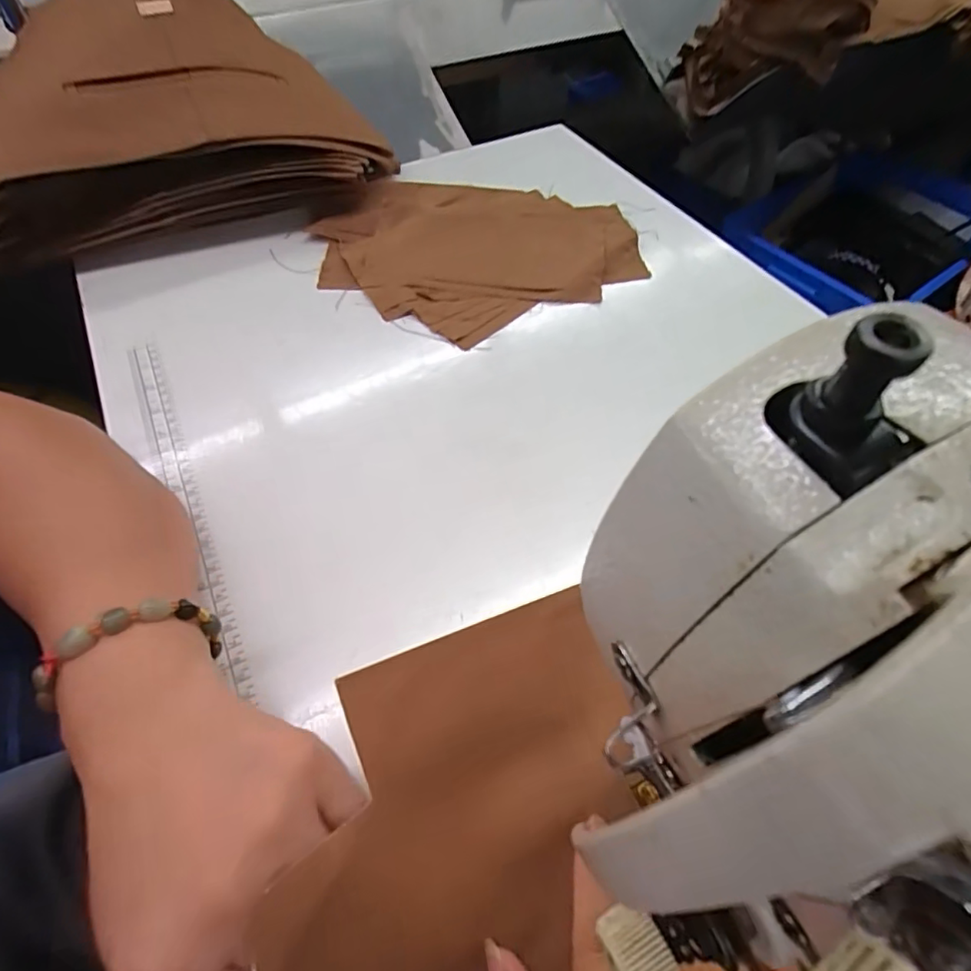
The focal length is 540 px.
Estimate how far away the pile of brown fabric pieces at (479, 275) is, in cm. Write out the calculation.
Endpoints: (309, 233), (643, 260)
True span ≈ 30.4 cm
Apparent span = √((643 - 309)² + (260 - 233)²) = 335 px
Distance = focal length × true span / apparent span = 540 × 30.4 / 335 = 49.0 cm
